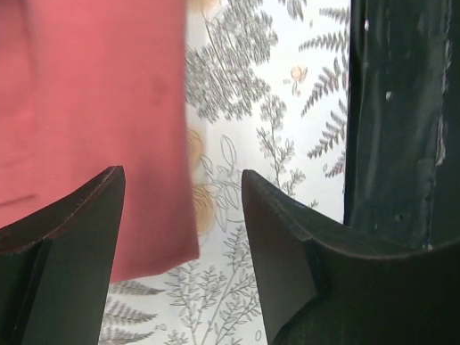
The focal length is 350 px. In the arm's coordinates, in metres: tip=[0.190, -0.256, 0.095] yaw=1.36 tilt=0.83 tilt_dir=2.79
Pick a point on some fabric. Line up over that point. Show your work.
Fabric: pixel (45, 48)
Going straight down, the gripper lands at: (167, 158)
Offset right in the image ≈ -0.064 m
Offset up in the image ≈ 0.060 m
Image right, in the arm's axes = (cos(yaw), sin(yaw)) = (cos(1.36), sin(1.36)) = (0.209, 0.978)
Image up, in the arm's axes = (-sin(yaw), cos(yaw)) = (-0.978, 0.209)
Move = offset right · image right + offset up · image up = -0.064 · (0.209, 0.978) + 0.060 · (-0.978, 0.209) = (-0.072, -0.050) m
Goal = tip + move = (0.190, -0.256) + (-0.072, -0.050) = (0.118, -0.306) m
Length of the move = √((-0.072)² + (-0.050)²) = 0.088 m
Lined up already (within 0.02 m)? 0.088 ≥ 0.02, so no
